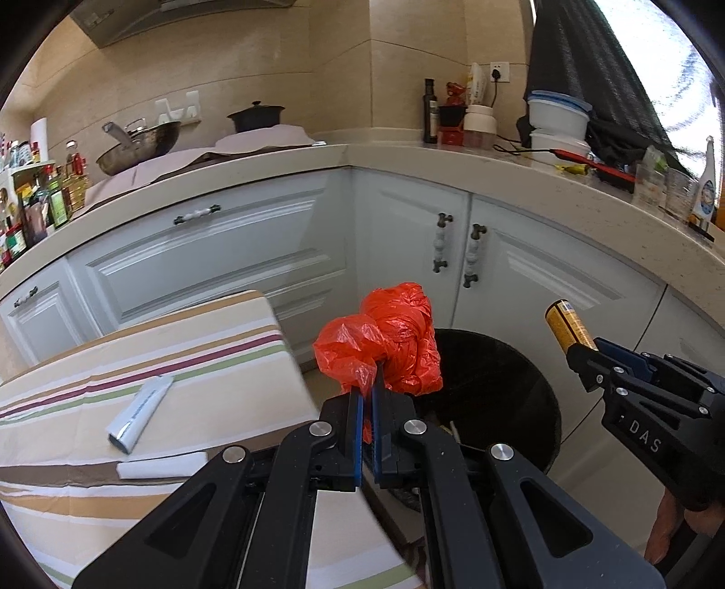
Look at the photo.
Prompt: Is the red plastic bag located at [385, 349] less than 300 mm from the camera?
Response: Yes

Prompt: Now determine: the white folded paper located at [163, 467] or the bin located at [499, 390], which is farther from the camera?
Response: The bin is further.

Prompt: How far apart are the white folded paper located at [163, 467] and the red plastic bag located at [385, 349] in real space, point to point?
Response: Just about 213 mm.

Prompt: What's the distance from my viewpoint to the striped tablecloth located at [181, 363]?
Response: Maybe 266 mm.

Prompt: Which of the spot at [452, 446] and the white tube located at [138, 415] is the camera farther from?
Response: Farther: the white tube located at [138, 415]

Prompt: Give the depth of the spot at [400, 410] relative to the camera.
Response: About 91 mm.

